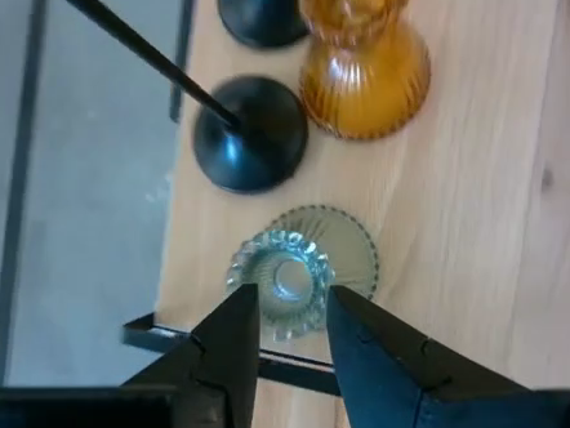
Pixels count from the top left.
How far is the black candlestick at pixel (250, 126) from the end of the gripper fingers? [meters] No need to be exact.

0.13 m.

